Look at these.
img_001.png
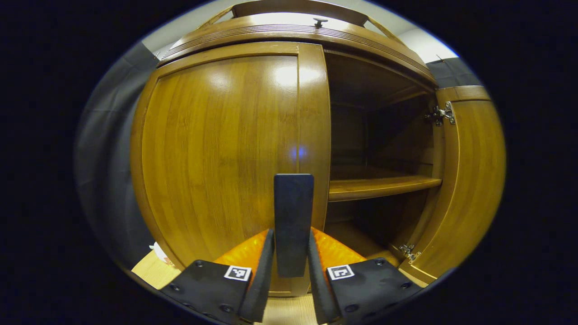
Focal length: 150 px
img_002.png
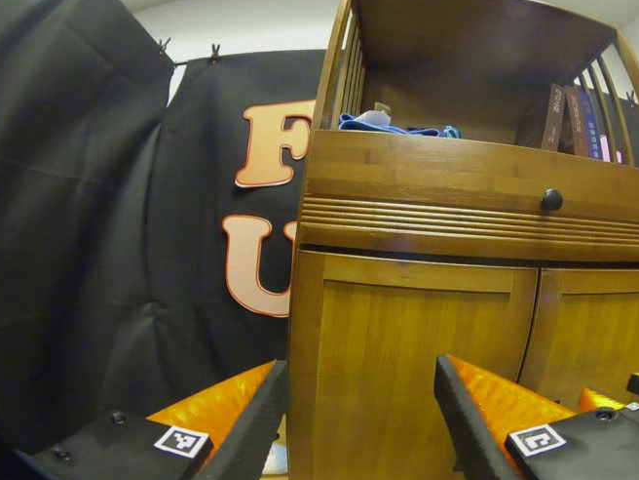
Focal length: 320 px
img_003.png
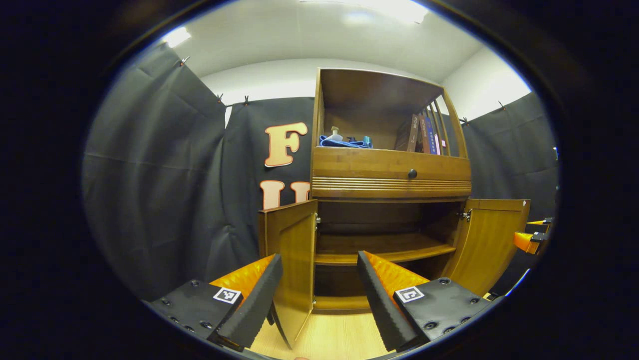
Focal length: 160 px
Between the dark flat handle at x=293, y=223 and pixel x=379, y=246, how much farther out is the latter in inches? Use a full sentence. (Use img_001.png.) Behind the dark flat handle at x=293, y=223, at a greater camera distance, sits pixel x=379, y=246, by 8.4 inches.
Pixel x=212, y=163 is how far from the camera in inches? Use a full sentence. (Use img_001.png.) The camera sees pixel x=212, y=163 at a depth of 5.3 inches.
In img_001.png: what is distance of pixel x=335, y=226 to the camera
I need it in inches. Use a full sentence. Along the camera's viewing axis, pixel x=335, y=226 is 20.1 inches out.
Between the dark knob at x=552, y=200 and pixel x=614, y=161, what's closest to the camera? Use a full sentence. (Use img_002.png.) Between the dark knob at x=552, y=200 and pixel x=614, y=161, the one that comes first in depth is the dark knob at x=552, y=200.
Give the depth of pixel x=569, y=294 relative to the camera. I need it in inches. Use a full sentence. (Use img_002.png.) The z-distance from the camera to pixel x=569, y=294 is 10.4 inches.
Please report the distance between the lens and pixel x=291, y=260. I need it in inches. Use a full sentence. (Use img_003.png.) From the lens, pixel x=291, y=260 is about 9.9 inches away.
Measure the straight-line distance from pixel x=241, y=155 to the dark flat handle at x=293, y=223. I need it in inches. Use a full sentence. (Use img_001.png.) In the real scene, pixel x=241, y=155 and the dark flat handle at x=293, y=223 are separated by 3.4 inches, point to point.
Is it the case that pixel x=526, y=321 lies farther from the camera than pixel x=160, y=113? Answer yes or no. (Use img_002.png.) No.
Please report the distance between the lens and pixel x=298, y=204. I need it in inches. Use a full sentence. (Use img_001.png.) Measured from the camera, pixel x=298, y=204 is 4.5 inches away.
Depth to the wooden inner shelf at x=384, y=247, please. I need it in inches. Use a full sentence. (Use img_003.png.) The wooden inner shelf at x=384, y=247 is at a depth of 21.5 inches.
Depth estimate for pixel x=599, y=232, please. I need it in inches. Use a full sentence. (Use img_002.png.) Pixel x=599, y=232 is at a depth of 10.0 inches.
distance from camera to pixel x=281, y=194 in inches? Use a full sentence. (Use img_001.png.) In camera coordinates, pixel x=281, y=194 has a depth of 4.5 inches.
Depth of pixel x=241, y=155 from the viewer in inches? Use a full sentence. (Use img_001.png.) Pixel x=241, y=155 appears at a camera distance of 5.3 inches.
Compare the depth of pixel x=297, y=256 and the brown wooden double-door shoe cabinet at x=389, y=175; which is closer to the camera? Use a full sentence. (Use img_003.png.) Comparing pixel x=297, y=256 with the brown wooden double-door shoe cabinet at x=389, y=175, the nearer to the camera is pixel x=297, y=256.
